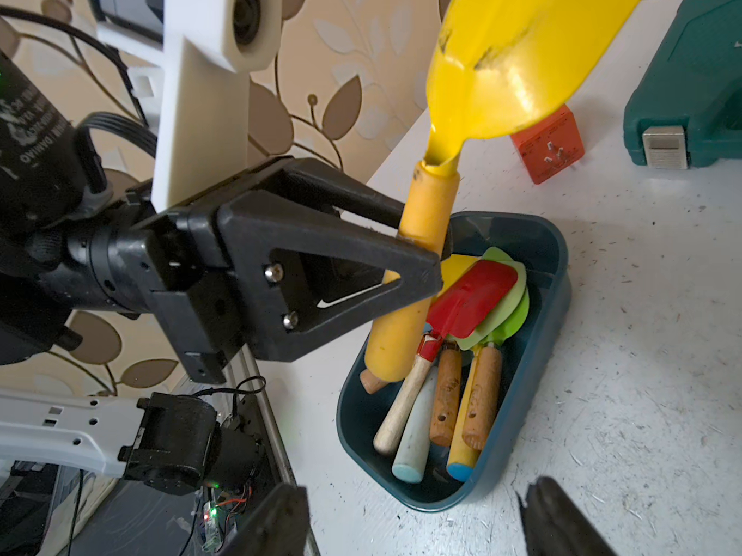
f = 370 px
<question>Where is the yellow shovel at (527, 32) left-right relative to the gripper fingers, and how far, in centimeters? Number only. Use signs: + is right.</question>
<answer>3.0</answer>
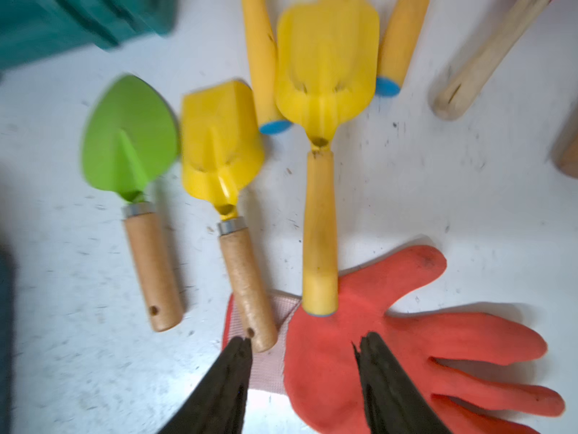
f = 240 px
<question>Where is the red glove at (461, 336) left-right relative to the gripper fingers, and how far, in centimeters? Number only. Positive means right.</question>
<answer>11.1</answer>
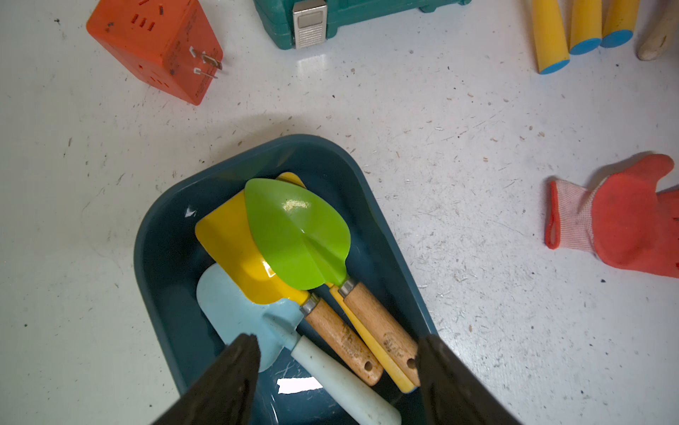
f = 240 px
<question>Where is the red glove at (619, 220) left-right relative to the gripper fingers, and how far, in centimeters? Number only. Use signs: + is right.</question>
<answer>30.2</answer>
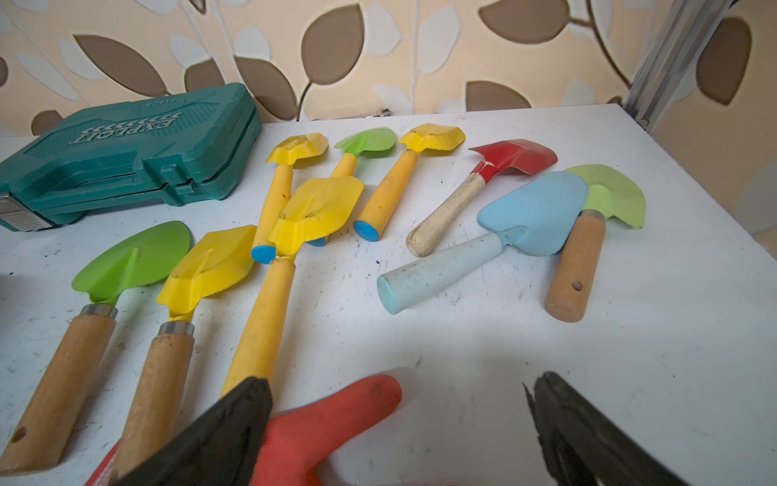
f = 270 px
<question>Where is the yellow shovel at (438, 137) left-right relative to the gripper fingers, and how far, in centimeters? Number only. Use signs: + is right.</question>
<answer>4.5</answer>
